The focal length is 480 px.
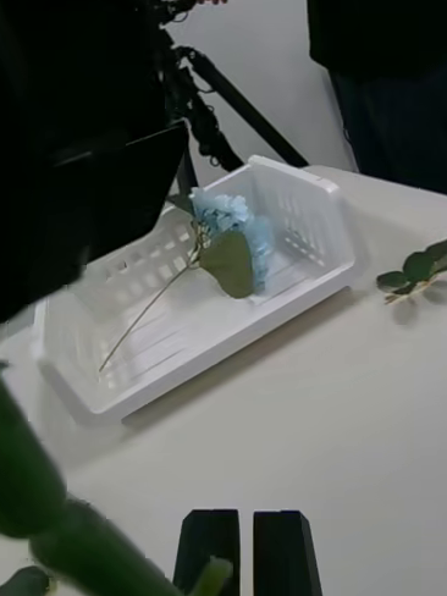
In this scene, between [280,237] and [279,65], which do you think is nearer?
[280,237]

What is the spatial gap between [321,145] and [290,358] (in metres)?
2.189

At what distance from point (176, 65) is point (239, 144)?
4.497 ft

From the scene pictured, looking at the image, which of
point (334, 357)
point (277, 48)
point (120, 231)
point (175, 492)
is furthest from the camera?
point (277, 48)

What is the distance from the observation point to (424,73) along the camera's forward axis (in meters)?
0.980

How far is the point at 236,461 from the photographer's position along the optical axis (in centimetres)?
42.6

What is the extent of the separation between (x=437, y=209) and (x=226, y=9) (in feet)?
6.091

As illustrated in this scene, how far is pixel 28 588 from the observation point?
403 mm

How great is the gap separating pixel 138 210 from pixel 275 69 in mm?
2393

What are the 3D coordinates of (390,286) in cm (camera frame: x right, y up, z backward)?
(18.4, 1.3, -52.5)

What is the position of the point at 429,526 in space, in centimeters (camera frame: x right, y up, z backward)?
(13.5, -15.1, -31.3)

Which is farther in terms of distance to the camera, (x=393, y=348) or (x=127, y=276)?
(x=127, y=276)

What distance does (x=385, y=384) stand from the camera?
42.4cm

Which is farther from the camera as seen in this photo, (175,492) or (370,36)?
(370,36)

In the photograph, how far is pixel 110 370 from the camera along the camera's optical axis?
24.03 inches

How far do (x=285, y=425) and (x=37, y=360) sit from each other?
251mm

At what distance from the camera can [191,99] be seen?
999mm

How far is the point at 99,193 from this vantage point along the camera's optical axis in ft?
0.303

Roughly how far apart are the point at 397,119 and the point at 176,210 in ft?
2.105

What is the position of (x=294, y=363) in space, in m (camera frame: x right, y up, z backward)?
(0.074, -0.067, -0.496)

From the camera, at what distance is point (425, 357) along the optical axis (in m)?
0.429

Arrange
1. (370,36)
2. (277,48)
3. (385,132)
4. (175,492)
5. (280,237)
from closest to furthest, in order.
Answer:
(175,492) < (280,237) < (370,36) < (385,132) < (277,48)

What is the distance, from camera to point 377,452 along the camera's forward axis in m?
0.373
